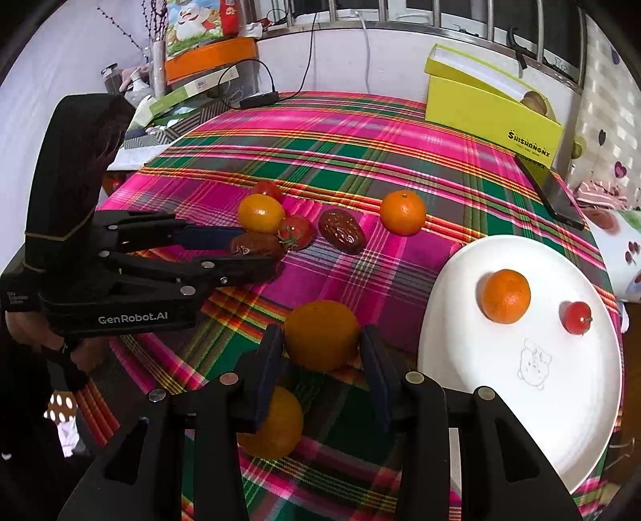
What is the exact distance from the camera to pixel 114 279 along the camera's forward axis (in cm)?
8.2

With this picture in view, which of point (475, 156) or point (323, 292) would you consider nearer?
point (323, 292)

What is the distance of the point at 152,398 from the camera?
0.199 feet

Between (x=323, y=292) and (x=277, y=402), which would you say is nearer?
(x=277, y=402)

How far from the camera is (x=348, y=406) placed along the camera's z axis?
116 mm

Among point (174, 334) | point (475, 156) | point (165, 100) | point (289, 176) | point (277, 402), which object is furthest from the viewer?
point (165, 100)

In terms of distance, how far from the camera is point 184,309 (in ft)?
0.308

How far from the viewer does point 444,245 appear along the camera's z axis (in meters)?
0.178

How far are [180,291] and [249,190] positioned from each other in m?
0.179

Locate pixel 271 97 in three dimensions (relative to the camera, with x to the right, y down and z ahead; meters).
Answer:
(-0.115, -0.419, 0.487)

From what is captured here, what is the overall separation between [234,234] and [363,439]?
16.4 cm

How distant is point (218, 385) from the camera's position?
0.073 meters

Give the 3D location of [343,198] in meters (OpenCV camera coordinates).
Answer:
(0.023, -0.066, 0.223)

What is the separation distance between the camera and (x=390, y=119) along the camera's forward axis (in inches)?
14.41

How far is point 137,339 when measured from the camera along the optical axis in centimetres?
14.8

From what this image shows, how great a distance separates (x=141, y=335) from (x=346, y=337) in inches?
6.16

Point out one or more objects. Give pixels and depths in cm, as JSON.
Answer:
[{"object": "tangerine", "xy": [505, 295], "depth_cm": 11.4}]

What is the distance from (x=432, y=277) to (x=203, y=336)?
0.533 ft
